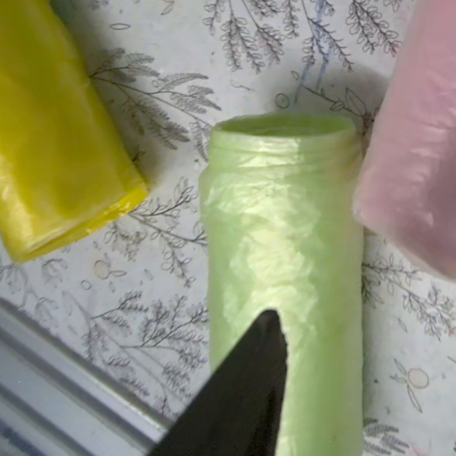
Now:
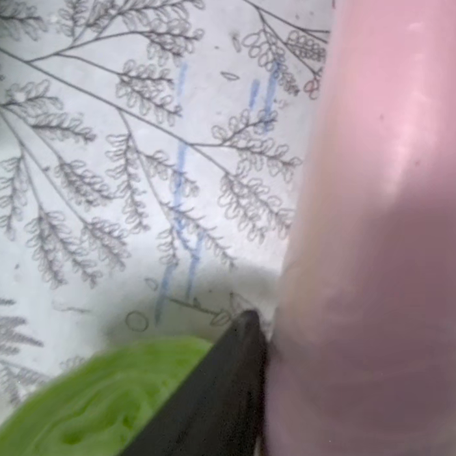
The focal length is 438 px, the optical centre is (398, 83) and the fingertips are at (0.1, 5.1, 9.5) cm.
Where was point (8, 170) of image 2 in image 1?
out of view
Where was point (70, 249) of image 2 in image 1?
[246, 45]
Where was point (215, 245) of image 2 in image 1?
[340, 52]
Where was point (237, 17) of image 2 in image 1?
out of view
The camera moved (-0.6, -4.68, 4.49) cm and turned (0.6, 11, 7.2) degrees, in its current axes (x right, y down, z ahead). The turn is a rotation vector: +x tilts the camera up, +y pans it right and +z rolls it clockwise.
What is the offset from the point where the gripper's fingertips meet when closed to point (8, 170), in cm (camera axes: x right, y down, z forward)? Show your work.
Match in image 1: out of view, so can't triangulate
Depth: about 12.2 cm
Right of the camera: about -10.9 cm
Down from the camera: about 2.2 cm
From the fingertips = (right, down, depth) - fingertips = (-10.9, 2.2, 12.2) - (0.1, 5.1, 9.5) = (-11.0, -2.9, 2.7) cm
Would closing now pinch that exact spot? no
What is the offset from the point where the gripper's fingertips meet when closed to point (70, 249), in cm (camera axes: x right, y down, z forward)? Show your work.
Match in image 1: (246, 45)
Lens distortion: small
With the camera's turn undone = (246, 45) rotated by (-0.6, -11, -7.2) degrees = (140, 73)
Shift in y = 73 - 249 = -176 px
Pixels from centre = 73 - 83 = -10 px
Depth = (focal length * move down - pixels from centre * move ahead) / shift = (438 * (-4.68) - (-10) * 4.49) / (-176) = (-2049.84 - (-44.9)) / (-176) = -2004.94 / (-176) = 11.4 cm
Right of the camera: about -8.6 cm
Down from the camera: about 4.0 cm
From the fingertips = (right, down, depth) - fingertips = (-8.6, 4.0, 11.4) - (0.1, 5.1, 9.5) = (-8.7, -1.1, 1.9) cm
Would closing now pinch that exact spot? no
